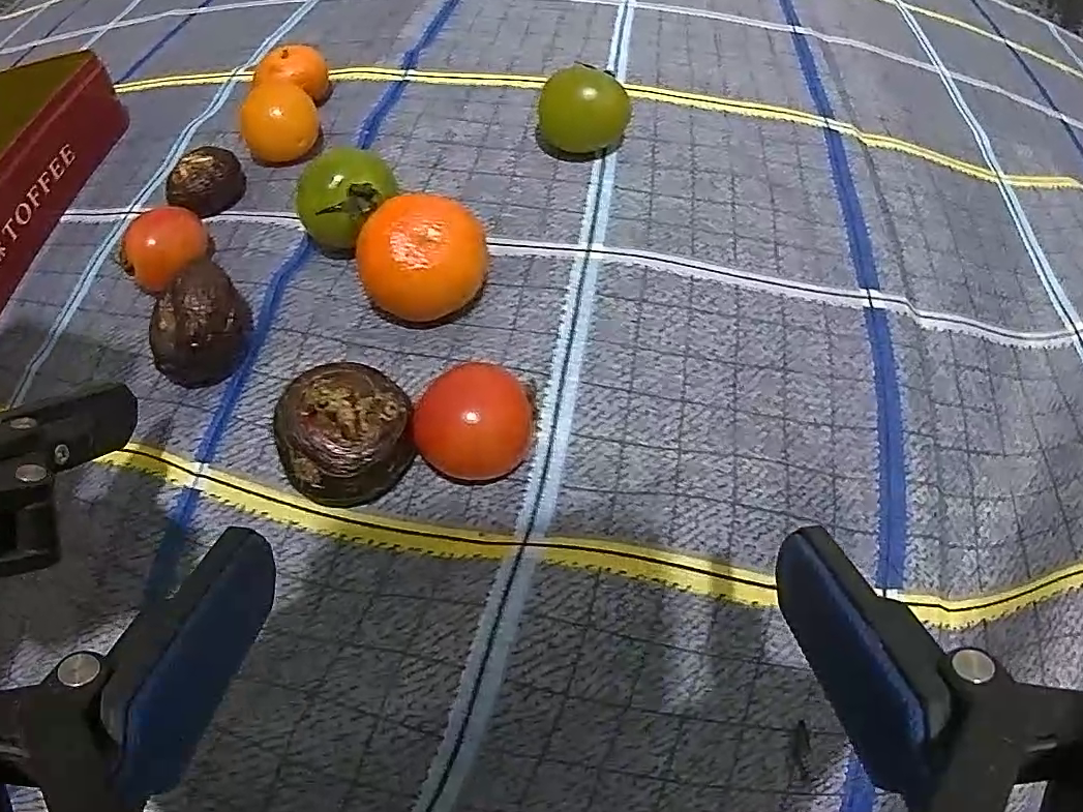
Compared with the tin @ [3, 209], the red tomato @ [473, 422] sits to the right in the photo.
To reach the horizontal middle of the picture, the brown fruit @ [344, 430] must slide right.
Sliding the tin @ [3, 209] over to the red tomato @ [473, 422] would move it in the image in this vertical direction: down.
